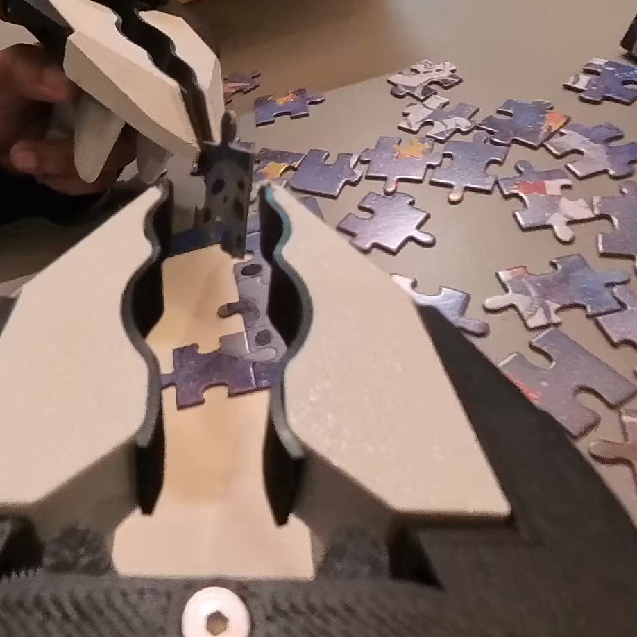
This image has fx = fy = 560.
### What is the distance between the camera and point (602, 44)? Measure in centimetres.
30.9 centimetres

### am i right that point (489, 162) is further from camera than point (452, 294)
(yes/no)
yes

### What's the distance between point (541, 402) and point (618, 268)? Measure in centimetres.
6.6 centimetres

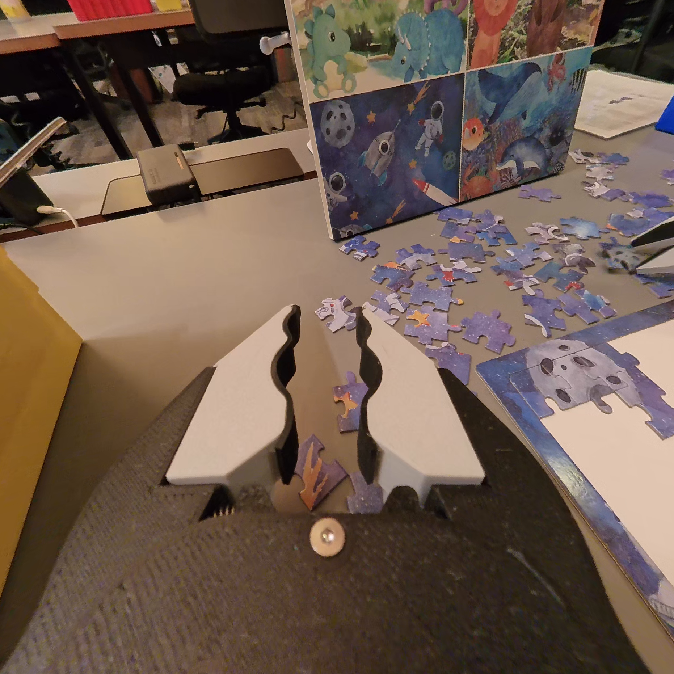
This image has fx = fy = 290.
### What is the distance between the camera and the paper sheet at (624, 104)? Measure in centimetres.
47.7 centimetres

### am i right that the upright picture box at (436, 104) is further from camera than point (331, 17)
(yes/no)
yes

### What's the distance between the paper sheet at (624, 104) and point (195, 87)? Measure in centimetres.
194.5 centimetres

